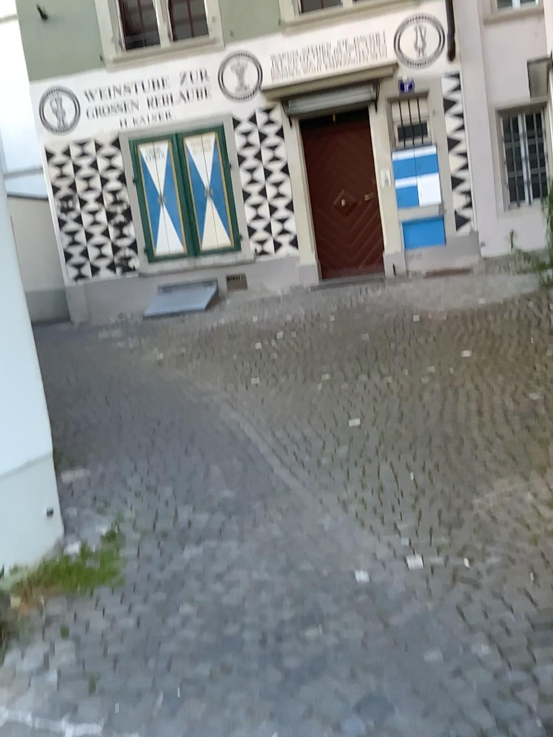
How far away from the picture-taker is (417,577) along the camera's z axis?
2598mm

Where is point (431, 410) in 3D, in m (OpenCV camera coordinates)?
(0.92, 0.25, 4.58)

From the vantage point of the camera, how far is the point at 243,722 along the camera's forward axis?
6.41 ft

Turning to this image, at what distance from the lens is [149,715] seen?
6.52 feet

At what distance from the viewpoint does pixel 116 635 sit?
240 cm

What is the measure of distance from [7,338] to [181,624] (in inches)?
48.8

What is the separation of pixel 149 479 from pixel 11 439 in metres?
1.09

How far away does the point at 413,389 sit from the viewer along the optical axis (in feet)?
16.0

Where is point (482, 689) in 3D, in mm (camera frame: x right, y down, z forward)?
(537, 837, 2038)

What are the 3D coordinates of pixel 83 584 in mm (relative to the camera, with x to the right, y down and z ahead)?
(-680, 763, 2746)

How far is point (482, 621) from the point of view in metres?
2.30

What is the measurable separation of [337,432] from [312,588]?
6.54ft

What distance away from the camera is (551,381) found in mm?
4270

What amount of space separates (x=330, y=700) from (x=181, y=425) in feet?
8.91

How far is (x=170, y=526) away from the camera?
327 centimetres

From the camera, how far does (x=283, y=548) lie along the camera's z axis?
297 cm
